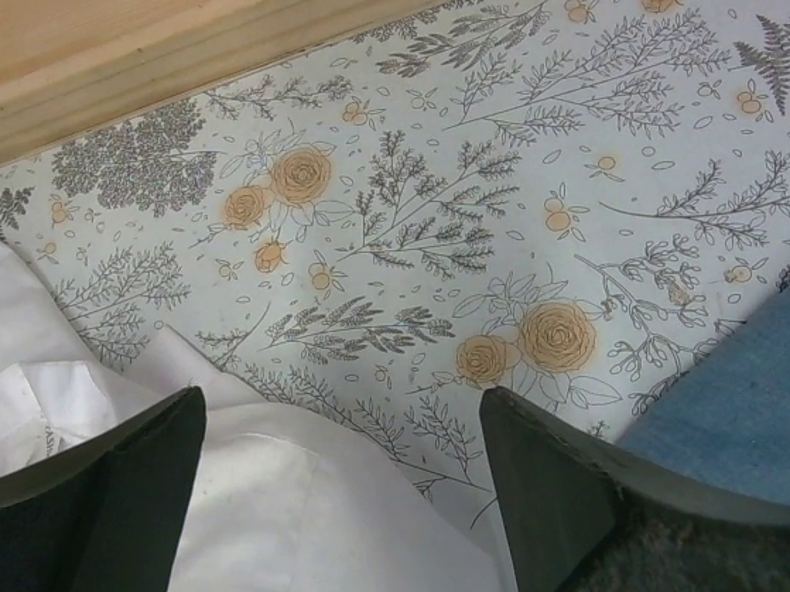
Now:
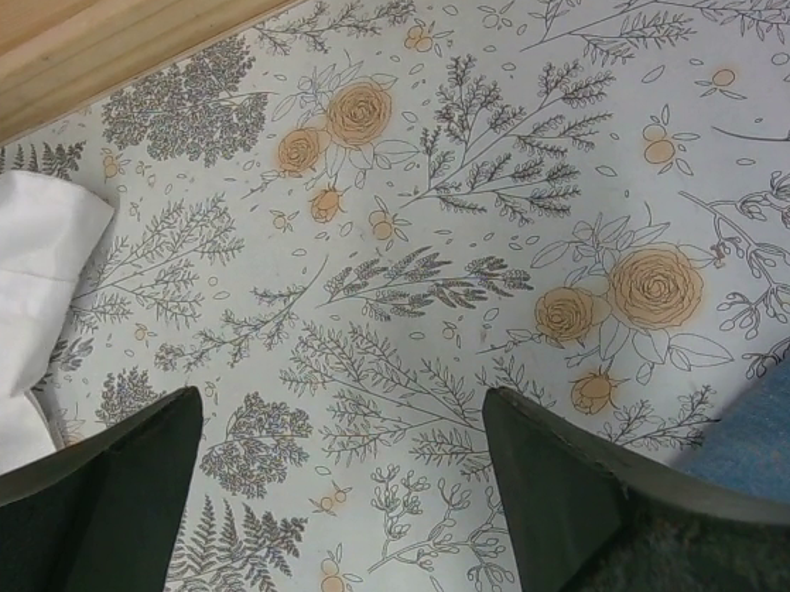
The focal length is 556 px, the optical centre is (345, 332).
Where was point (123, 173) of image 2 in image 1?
[72, 219]
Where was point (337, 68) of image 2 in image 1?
[281, 134]
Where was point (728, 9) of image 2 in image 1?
[608, 108]
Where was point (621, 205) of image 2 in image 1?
[528, 265]
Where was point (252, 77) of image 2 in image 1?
[202, 137]
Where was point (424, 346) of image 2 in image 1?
[358, 387]
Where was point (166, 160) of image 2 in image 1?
[115, 209]
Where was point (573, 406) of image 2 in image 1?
hidden
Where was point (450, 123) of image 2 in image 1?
[382, 188]
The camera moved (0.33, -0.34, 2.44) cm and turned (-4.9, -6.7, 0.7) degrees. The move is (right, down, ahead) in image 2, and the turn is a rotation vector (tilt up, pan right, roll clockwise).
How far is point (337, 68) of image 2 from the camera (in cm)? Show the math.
Same point in image 1: (281, 134)
Lens distortion: small
Without the rotation = (281, 134) rotated by (4.9, 6.7, -0.7) degrees = (342, 81)
Shift in y = 81 − 68 = 13 px
Pixels from centre = 81 − 332 = -251 px
Depth = (focal length × move down − pixels from centre × move ahead) ÷ shift = (556 × (-0.34) − (-251) × 2.44) ÷ 13 = (-189.04 − (-612.44)) ÷ 13 = 423.4 ÷ 13 = 32.6 cm
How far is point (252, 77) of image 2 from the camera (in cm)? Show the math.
Same point in image 1: (202, 137)
Lens distortion: small
Without the rotation = (202, 137) rotated by (4.9, 6.7, -0.7) degrees = (263, 89)
Shift in y = 89 − 77 = 12 px
Pixels from centre = 89 − 332 = -243 px
Depth = (focal length × move down − pixels from centre × move ahead) ÷ shift = (556 × (-0.34) − (-243) × 2.44) ÷ 12 = (-189.04 − (-592.92)) ÷ 12 = 403.88 ÷ 12 = 33.7 cm
